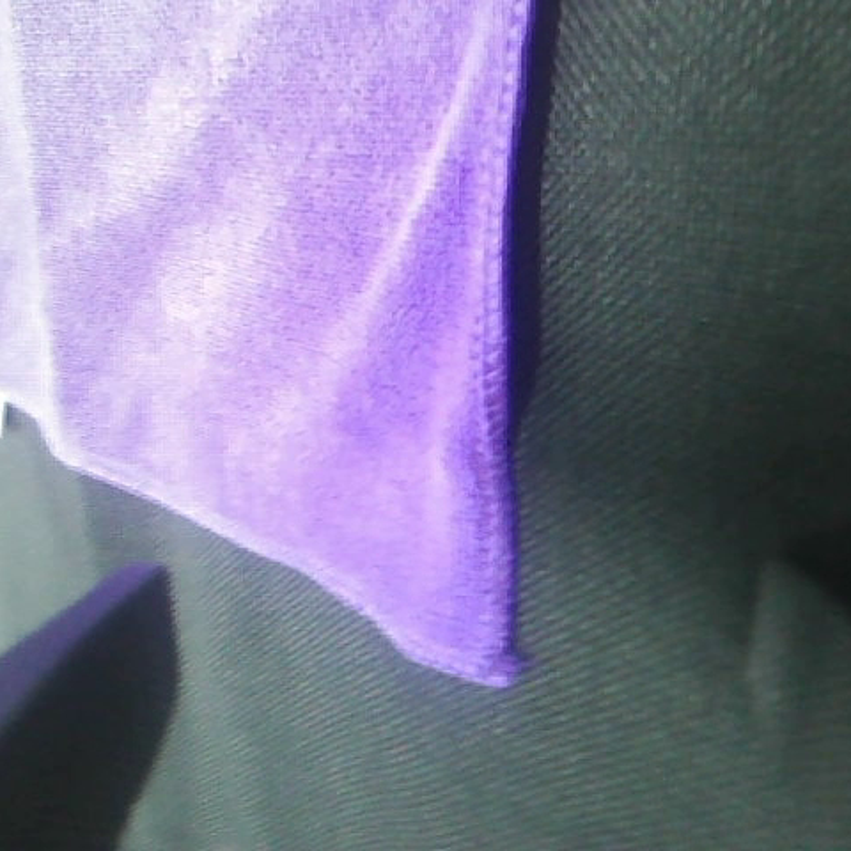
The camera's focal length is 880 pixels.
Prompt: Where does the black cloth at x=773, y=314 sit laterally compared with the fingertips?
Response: Right 4.0 cm

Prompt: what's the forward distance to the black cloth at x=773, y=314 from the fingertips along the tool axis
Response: About 0.9 cm

